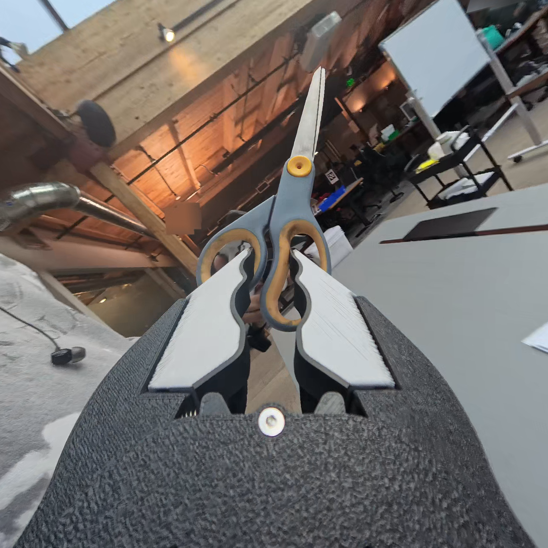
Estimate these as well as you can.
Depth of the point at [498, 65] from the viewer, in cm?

182.9 centimetres

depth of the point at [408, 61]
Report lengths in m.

1.592 metres

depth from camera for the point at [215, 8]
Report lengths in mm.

2778 millimetres

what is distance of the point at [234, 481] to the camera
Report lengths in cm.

4.3 centimetres

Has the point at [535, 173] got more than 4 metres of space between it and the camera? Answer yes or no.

no

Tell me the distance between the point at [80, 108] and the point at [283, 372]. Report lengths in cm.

317.3 centimetres

